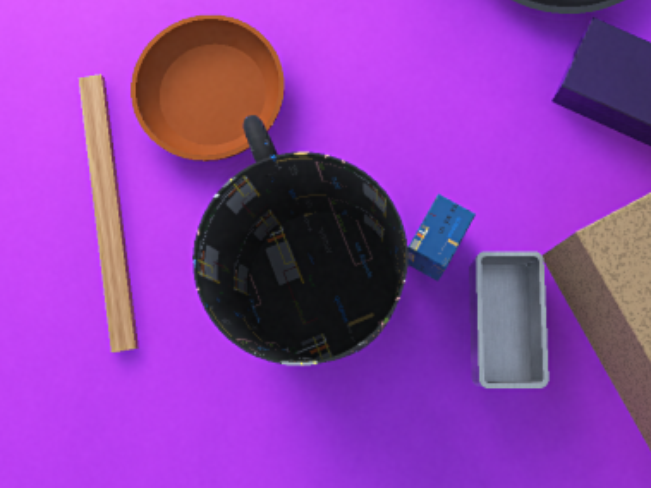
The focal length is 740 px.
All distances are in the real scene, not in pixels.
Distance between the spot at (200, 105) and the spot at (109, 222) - 93 mm
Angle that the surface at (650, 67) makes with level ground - 0°
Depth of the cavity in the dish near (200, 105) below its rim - 14 mm
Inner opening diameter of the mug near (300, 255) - 96 mm
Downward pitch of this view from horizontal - 80°
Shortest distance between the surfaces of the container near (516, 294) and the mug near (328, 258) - 43 mm
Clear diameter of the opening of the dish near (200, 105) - 90 mm
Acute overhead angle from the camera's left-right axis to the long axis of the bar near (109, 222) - 80°
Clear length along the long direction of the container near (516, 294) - 71 mm
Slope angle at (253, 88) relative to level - 0°
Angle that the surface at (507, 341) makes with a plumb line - 90°
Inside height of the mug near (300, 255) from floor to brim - 123 mm
